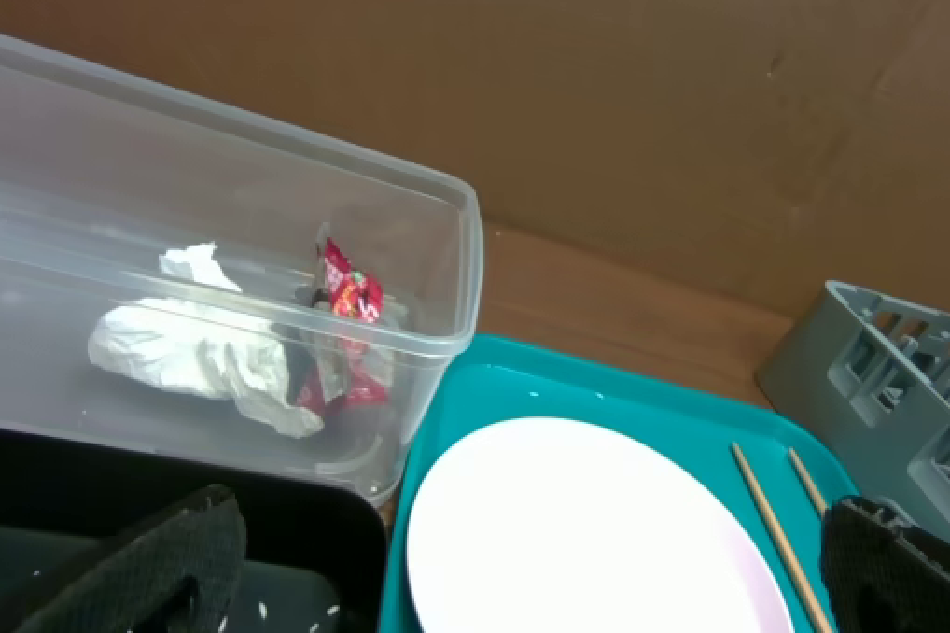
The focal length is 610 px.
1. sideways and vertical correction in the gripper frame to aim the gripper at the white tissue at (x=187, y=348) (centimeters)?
left by 16, then down by 7
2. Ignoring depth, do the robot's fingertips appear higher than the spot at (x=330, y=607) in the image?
yes
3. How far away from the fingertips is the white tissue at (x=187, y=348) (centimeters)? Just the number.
24
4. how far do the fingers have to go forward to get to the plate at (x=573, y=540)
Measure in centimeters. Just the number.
15
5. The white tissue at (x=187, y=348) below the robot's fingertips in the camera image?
no
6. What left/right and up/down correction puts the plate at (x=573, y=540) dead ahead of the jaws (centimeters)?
right by 2, then down by 16
